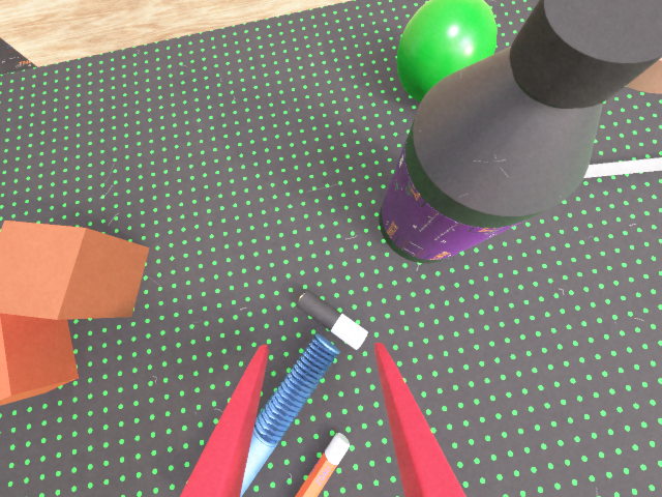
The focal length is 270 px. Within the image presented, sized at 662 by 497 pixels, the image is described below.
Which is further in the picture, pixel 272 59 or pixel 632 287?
pixel 272 59

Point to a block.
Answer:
[33,356]

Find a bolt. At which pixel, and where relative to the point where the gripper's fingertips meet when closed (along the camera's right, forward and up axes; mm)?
[288, 404], offset (-20, -4, -32)

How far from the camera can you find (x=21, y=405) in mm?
186

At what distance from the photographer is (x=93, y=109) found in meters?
0.239

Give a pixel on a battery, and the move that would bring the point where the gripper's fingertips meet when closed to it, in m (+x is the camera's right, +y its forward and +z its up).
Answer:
[332, 319], offset (0.007, 0.015, 0.013)

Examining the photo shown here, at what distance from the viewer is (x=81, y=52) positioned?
0.501 m

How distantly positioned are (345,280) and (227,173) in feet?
0.428

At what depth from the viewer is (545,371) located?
0.576ft

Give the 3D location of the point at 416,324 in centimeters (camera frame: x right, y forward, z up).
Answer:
(6.0, 18.6, -5.3)

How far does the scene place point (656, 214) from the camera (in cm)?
19.5

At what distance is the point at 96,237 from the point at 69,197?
9.9 cm

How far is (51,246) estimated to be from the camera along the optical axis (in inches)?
6.07

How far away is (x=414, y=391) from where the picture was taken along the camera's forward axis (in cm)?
17.6

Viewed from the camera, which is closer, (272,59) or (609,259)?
(609,259)

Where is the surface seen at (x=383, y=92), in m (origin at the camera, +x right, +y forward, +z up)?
(0.045, 0.229, 0.134)

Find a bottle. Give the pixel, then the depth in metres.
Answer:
[514, 126], 0.078 metres

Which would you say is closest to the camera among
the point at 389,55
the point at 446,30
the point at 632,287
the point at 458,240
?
the point at 458,240

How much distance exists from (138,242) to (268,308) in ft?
0.385

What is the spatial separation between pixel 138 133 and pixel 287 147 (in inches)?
5.22

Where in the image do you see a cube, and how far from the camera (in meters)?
(67,272), 0.150 meters

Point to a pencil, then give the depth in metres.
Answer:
(624, 167), 0.194 metres

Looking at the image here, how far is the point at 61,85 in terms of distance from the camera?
0.246 m
